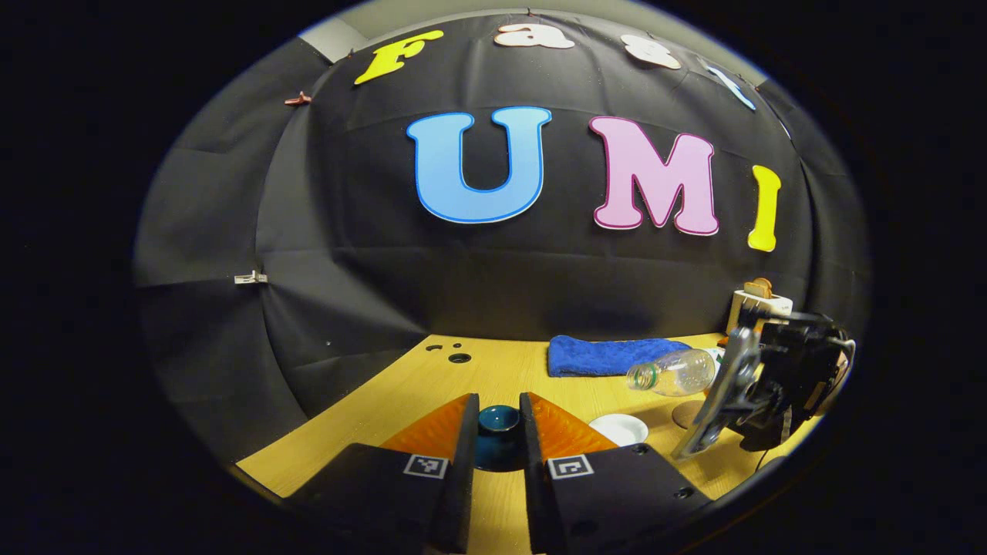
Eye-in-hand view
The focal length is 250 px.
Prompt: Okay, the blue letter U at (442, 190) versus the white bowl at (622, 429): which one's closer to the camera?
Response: the white bowl

